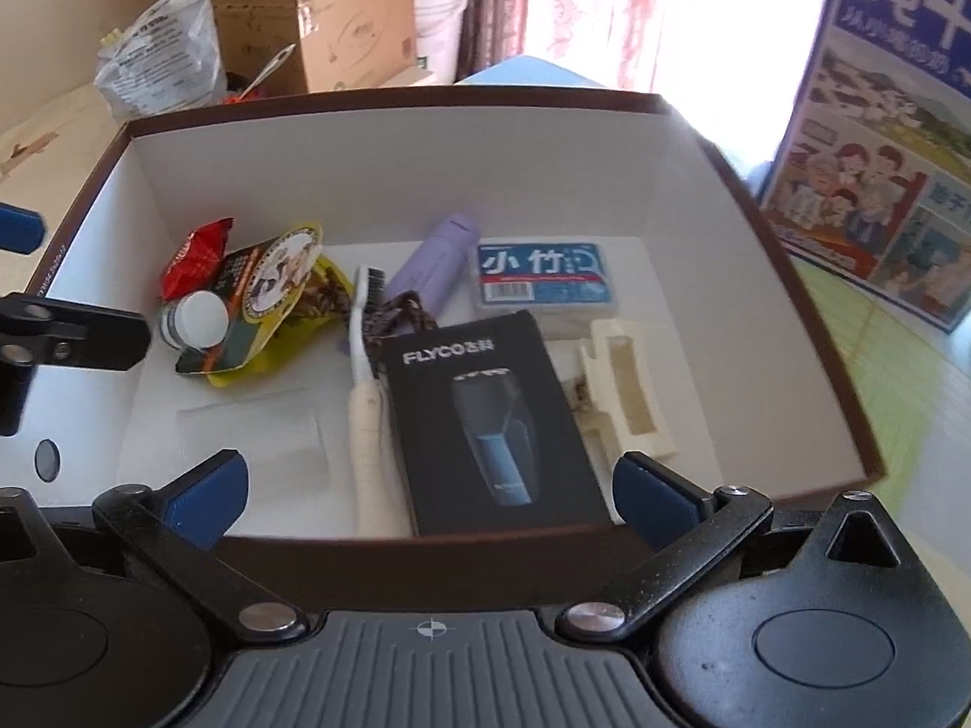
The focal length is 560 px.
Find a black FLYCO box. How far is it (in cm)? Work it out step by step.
Location: (492, 453)
Edge pixels: (400, 449), (571, 415)
Size in the image = √((571 − 400)² + (449 − 415)²) = 174 px
Physical size ≈ 7.7 cm
Distance from the camera = focal length × physical size / size in the image = 560 × 7.7 / 174 = 24.8 cm
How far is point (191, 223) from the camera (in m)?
0.354
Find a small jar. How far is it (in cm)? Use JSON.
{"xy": [197, 319], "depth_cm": 29.8}
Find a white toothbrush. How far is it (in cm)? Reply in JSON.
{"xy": [380, 518], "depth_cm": 24.5}
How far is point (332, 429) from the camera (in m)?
0.283
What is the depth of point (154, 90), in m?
0.917
